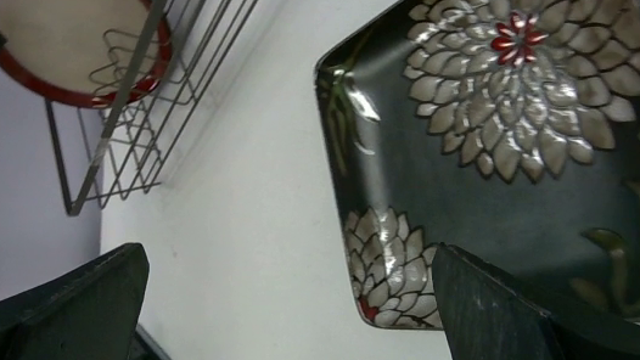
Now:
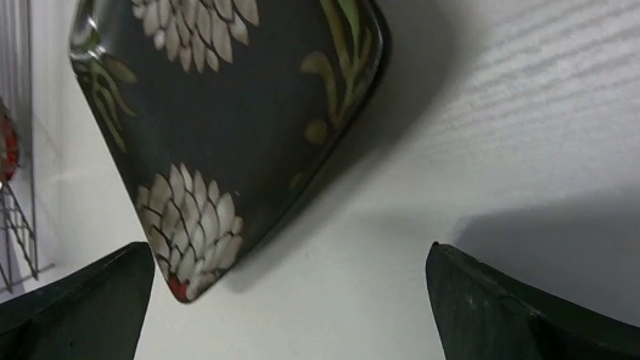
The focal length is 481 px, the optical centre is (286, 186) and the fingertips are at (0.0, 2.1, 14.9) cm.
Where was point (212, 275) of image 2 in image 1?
[414, 321]
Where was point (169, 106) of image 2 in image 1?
[409, 164]
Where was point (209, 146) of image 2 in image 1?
[444, 221]
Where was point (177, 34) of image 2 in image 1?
[451, 118]
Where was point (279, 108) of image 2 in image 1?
[545, 244]
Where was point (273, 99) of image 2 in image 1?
[543, 234]
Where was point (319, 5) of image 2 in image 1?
out of view
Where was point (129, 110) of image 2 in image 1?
[360, 143]
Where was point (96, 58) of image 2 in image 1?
[339, 80]
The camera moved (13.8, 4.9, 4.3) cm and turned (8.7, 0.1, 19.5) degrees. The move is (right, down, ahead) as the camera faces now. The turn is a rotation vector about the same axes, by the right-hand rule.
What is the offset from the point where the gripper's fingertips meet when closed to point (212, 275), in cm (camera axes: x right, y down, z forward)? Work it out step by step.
Same point in image 1: (414, 321)
Lens distortion: small
Without the rotation = (414, 321) rotated by (-8.7, -0.1, -19.5) degrees = (472, 348)
Disparity in x = 472 - 212 = 260 px
Pixels from centre = 472 - 286 = 186 px
Depth = (focal length × move right - pixels from centre × move ahead) / disparity = (481 × 13.8 - 186 × 4.3) / 260 = (6637.8 - 799.8) / 260 = 5838 / 260 = 22.5 cm
Right of the camera = (x - centre x) × depth / focal length = (212 - 286) × 22.5 / 481 = -3.5 cm
Down from the camera = (y - centre y) × depth / focal length = (275 - 186) × 22.5 / 481 = 4.2 cm
Offset = (right, down, depth) - fingertips = (-3.5, 4.2, 22.5) - (0.0, 2.1, 14.9) = (-3.5, 2.1, 7.6) cm
Between the fingers? no
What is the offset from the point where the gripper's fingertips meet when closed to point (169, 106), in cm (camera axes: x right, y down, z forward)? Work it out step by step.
Same point in image 1: (409, 164)
Lens distortion: small
Without the rotation = (409, 164) rotated by (-8.7, -0.1, -19.5) degrees = (406, 196)
Disparity in x = 406 - 169 = 237 px
Pixels from centre = 406 - 286 = 120 px
Depth = (focal length × move right - pixels from centre × move ahead) / disparity = (481 × 13.8 - 120 × 4.3) / 237 = (6637.8 - 516) / 237 = 6121.8 / 237 = 25.8 cm
Right of the camera = (x - centre x) × depth / focal length = (169 - 286) × 25.8 / 481 = -6.3 cm
Down from the camera = (y - centre y) × depth / focal length = (106 - 186) × 25.8 / 481 = -4.3 cm
Offset = (right, down, depth) - fingertips = (-6.3, -4.3, 25.8) - (0.0, 2.1, 14.9) = (-6.3, -6.4, 10.9) cm
Between the fingers? no
